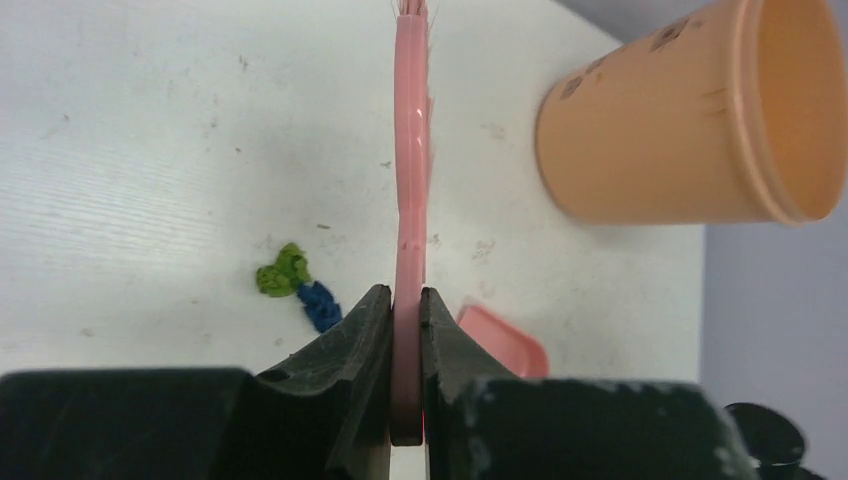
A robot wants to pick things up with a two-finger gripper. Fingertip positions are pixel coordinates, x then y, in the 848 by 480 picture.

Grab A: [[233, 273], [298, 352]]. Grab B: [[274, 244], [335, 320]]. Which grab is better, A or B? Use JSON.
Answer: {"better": "B", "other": "misses"}

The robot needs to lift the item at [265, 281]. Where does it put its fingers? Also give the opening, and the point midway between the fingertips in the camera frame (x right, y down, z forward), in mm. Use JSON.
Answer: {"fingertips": [[272, 245], [332, 323]], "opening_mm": 90, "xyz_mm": [-106, 36, 387]}

